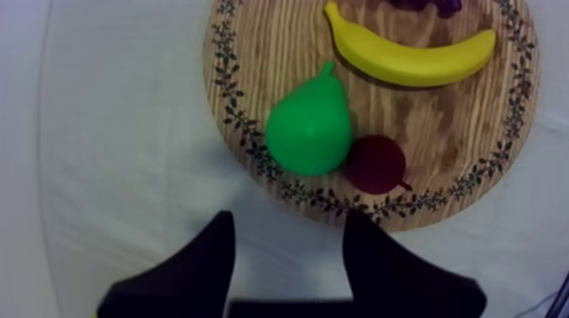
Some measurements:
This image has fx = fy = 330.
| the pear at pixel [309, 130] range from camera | 24.9 cm |
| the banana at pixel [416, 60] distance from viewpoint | 24.1 cm |
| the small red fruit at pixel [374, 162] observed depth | 26.0 cm |
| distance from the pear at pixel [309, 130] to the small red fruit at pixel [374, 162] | 6.1 cm |
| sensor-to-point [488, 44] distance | 23.6 cm |
